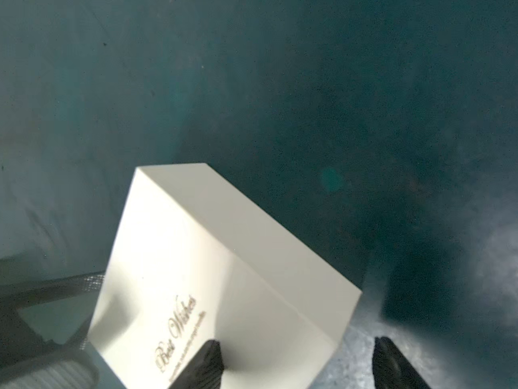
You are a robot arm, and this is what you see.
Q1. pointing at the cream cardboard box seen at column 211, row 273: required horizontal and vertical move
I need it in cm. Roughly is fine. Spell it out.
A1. left three centimetres, then up two centimetres

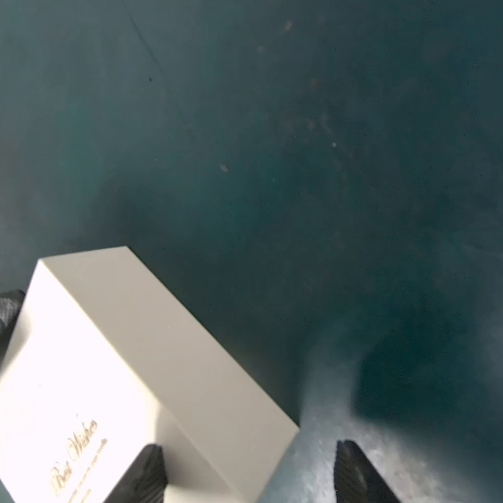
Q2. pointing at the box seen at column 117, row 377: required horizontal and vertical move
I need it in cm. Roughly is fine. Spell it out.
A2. left four centimetres, then up two centimetres

